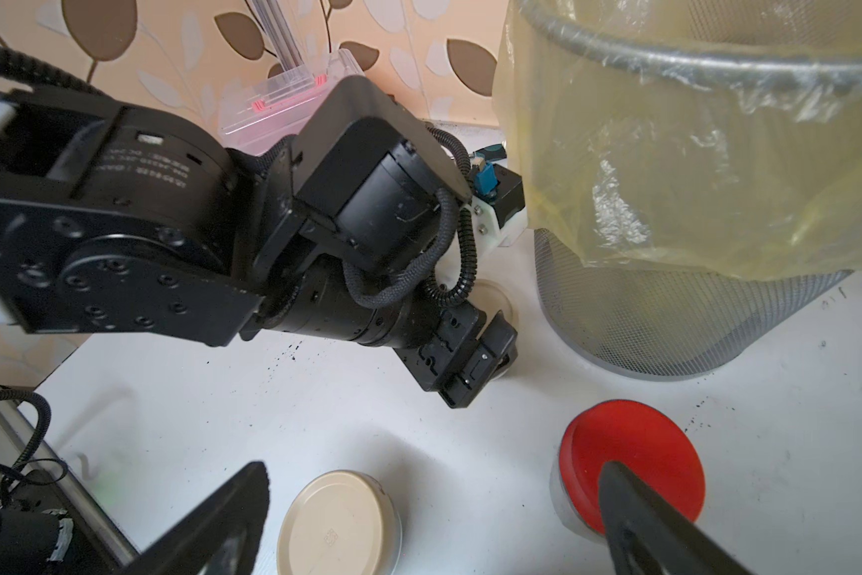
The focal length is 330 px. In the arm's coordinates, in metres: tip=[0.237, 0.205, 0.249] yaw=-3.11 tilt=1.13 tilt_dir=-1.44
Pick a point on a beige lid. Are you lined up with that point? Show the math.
Beige lid: pixel (340, 529)
Going straight down, the gripper lands at: (489, 539)
Offset right in the picture ~ -0.105 m
Offset up in the picture ~ 0.003 m
Picture right, in the arm's axes = (cos(yaw), sin(yaw)) = (cos(-3.11), sin(-3.11)) = (-1.000, -0.032)
Picture up, in the arm's axes = (-sin(yaw), cos(yaw)) = (0.032, -1.000)
Move = offset right * picture right + offset up * picture up = -0.105 * (-1.000, -0.032) + 0.003 * (0.032, -1.000) = (0.105, 0.000) m
New position = tip + move = (0.237, 0.205) + (0.105, 0.000) = (0.342, 0.205) m
Length of the move = sqrt(0.105**2 + 0.000**2) = 0.105 m
Lined up (within 0.02 m)? 0.105 >= 0.02, so no
